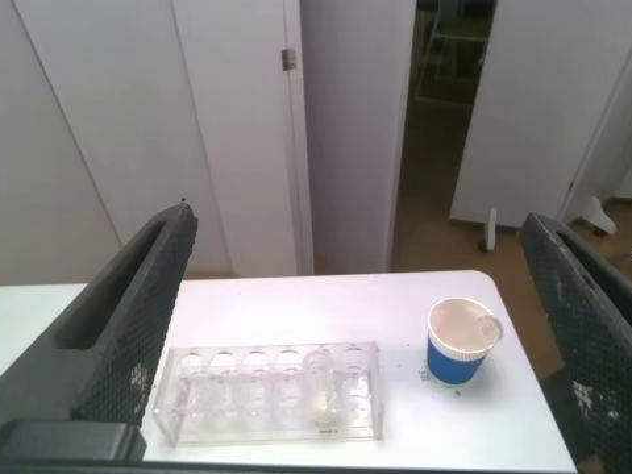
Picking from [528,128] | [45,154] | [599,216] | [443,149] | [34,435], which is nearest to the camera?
[34,435]

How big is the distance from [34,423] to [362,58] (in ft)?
3.527

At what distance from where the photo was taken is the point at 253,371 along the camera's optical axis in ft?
1.544

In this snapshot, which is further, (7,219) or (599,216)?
(599,216)

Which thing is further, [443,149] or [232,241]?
[443,149]

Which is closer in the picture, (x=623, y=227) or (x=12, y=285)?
(x=12, y=285)

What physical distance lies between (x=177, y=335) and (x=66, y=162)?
1016mm

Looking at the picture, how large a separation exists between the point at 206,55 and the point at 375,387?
2.953 feet

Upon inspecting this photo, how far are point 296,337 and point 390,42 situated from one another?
73.8cm

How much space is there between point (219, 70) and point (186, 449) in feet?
2.808

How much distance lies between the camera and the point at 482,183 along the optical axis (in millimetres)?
1607

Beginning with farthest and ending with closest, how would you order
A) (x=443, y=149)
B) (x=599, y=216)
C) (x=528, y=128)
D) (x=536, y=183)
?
(x=443, y=149) > (x=599, y=216) > (x=536, y=183) > (x=528, y=128)

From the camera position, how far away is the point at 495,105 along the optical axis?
1401mm

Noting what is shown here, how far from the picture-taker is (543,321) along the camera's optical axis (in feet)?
4.566

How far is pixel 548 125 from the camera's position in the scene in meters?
1.400

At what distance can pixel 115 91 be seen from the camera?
120.2 centimetres

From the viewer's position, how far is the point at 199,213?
147.2 centimetres

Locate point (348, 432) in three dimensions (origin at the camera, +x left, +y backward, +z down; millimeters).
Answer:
(-36, -476, 220)

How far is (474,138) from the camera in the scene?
1.496m

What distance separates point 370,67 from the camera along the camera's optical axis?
3.399 ft

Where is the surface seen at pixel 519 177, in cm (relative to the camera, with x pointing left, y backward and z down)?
(-74.4, -154.9, -21.9)

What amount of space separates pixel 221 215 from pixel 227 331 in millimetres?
880

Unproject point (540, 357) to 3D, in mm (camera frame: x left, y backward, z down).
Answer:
(-692, -1296, 371)
